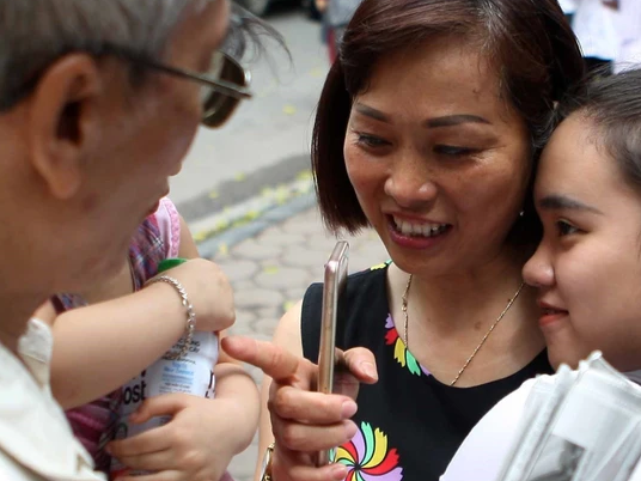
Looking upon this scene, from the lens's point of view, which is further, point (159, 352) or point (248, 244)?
point (248, 244)

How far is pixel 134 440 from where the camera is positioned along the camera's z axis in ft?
4.27

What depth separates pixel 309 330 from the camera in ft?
6.39

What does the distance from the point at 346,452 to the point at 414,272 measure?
328 mm

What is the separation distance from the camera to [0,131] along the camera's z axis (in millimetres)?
831

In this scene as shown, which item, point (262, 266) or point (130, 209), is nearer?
point (130, 209)

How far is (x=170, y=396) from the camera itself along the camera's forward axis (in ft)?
4.42

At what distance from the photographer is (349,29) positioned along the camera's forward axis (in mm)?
1787

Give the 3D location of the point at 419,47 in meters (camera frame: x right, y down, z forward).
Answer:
(0.16, -0.31, 1.70)

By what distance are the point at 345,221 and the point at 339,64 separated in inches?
14.3

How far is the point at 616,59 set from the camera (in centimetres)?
632

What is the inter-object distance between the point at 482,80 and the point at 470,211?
0.21 m

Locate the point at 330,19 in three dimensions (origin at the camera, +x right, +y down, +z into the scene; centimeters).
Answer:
(7, -158, 763)

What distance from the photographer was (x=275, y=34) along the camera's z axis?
1.24 meters

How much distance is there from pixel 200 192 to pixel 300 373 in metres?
5.50

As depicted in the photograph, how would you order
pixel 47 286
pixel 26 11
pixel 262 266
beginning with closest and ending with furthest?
pixel 26 11 < pixel 47 286 < pixel 262 266

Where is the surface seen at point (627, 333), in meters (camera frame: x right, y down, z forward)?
(0.45, 0.14, 1.54)

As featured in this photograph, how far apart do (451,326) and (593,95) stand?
496 mm

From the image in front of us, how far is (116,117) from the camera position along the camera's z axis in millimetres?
873

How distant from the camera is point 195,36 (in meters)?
0.92

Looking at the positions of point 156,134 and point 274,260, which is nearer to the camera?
point 156,134

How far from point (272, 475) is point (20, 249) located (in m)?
0.87

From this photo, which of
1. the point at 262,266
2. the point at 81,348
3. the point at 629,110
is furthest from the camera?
the point at 262,266
